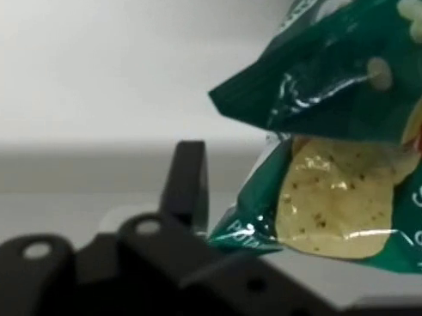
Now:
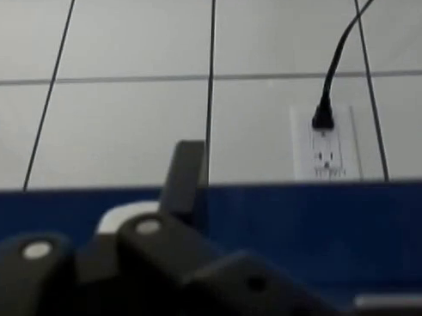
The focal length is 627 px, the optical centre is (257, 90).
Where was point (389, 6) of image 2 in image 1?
out of view
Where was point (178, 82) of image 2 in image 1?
out of view
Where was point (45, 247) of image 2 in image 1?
on the gripper
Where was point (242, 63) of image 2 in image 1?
out of view
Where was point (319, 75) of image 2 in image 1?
out of view
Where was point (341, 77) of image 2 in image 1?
out of view
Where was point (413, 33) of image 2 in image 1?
out of view
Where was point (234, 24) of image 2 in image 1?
out of view
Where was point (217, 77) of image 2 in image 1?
out of view
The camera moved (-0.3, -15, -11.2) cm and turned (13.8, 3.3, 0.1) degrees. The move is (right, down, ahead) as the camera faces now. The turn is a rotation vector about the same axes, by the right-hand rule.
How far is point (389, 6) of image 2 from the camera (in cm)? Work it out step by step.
Same point in image 1: out of view, so can't triangulate
Estimated depth ≈ 88.5 cm
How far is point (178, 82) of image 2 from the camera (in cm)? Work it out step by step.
Same point in image 1: out of view, so can't triangulate
Estimated depth ≈ 79.8 cm
